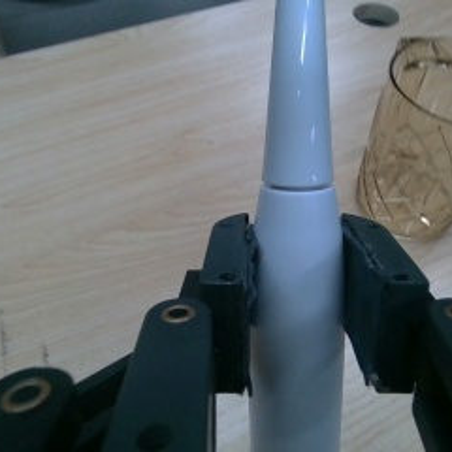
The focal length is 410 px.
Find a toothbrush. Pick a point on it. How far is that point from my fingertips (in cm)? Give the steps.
Where the fingertips would meet: pixel (287, 253), depth ≈ 11.4 cm
Toothbrush: pixel (298, 332), depth ≈ 9.3 cm
Ahead = object depth - fingertip depth = 9.3 - 11.4 = -2.1 cm
Right of the fingertips ≈ 0.1 cm
Down from the fingertips ≈ 1.7 cm
Straight-line distance = √(ahead² + right² + down²) = √((-2.1)² + 0.1² + 1.7²) = 2.7 cm
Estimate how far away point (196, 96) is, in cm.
35.0
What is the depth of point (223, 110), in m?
0.341
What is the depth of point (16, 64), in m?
0.372
